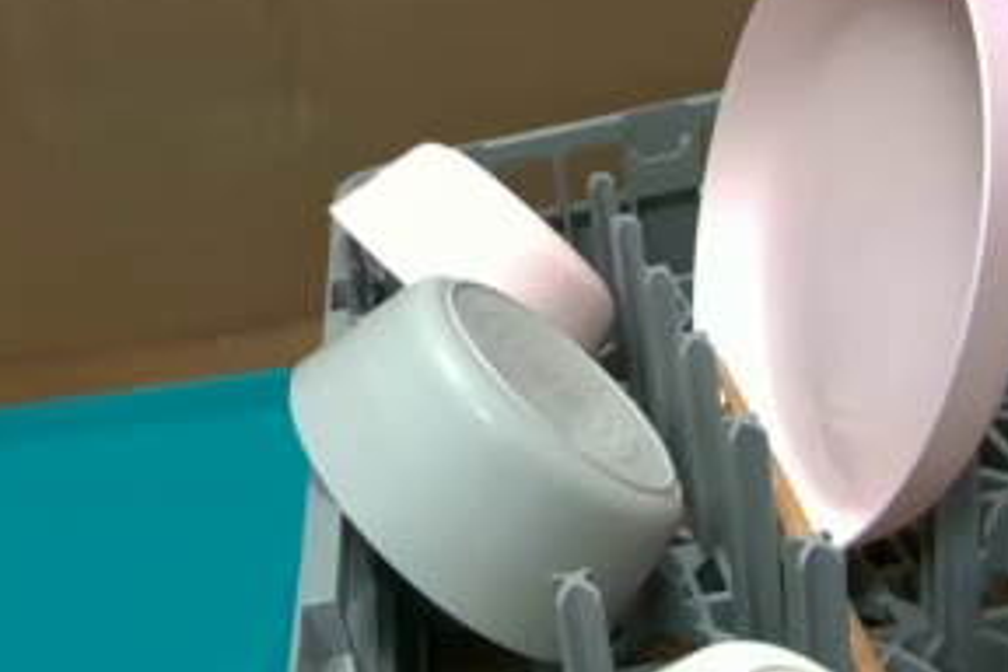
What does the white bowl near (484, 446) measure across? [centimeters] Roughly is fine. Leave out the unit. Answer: 10
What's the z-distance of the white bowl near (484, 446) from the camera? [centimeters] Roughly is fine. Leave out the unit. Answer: 27
